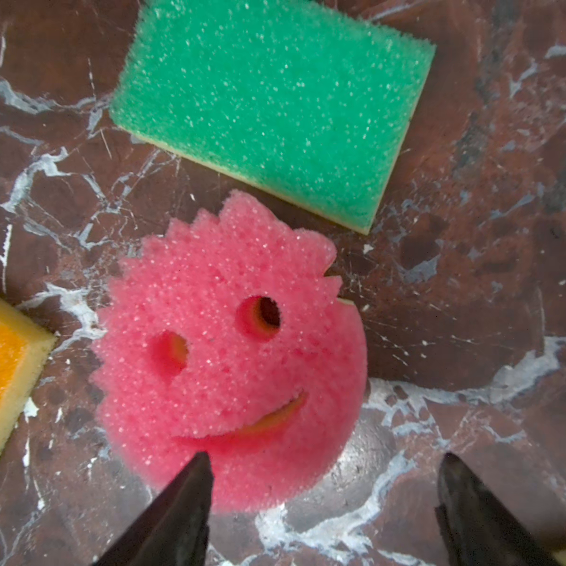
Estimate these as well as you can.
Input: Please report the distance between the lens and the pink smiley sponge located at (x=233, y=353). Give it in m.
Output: 0.115 metres.
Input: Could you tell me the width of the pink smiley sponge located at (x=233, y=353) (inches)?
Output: 4.0 inches.
